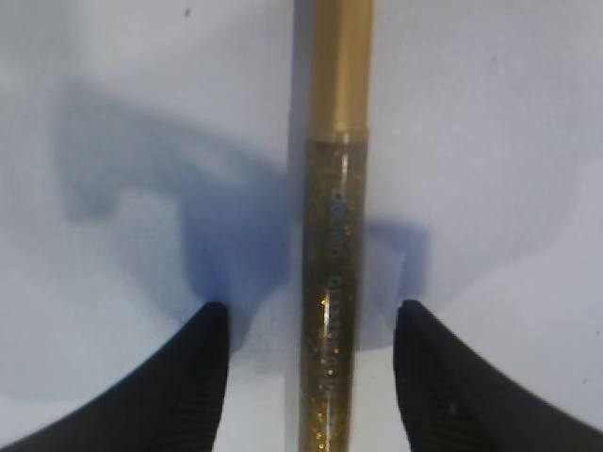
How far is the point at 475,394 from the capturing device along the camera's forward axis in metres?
0.08

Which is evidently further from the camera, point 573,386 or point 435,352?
point 573,386

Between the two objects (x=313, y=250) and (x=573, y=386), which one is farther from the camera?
(x=573, y=386)

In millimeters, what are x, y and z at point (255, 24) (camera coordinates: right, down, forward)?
(-9, -38, 95)

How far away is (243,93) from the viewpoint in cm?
9.9

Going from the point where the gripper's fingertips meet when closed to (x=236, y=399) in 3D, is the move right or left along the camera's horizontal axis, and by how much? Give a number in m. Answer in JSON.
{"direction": "left", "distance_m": 0.020}

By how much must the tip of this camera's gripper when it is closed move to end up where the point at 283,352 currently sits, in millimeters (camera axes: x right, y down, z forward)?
(-7, 6, 2)

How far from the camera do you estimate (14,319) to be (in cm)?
11.0

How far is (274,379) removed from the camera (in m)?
0.12

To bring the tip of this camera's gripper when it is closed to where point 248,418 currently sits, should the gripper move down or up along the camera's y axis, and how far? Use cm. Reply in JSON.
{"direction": "down", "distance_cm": 2.5}

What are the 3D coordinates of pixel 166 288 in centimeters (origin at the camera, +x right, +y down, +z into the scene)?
(-3.3, 1.9, 11.2)

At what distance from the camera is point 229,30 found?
9.5 cm

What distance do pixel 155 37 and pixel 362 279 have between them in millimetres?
73

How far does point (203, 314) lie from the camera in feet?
0.35

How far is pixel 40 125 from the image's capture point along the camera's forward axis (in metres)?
0.10

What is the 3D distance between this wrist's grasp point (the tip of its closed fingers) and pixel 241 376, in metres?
0.02

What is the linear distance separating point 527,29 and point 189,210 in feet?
0.28

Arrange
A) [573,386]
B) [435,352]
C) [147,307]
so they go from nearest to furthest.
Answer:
[435,352] < [147,307] < [573,386]

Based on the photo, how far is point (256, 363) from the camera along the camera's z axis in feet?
0.40

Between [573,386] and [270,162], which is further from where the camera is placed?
[573,386]

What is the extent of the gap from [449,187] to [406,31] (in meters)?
0.04

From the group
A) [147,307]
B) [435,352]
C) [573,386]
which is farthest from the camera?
[573,386]

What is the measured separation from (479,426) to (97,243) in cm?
8.5

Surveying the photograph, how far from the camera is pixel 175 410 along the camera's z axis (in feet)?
0.26

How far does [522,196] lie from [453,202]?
1.7cm

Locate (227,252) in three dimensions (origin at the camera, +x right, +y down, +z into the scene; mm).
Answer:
(-18, 10, 111)
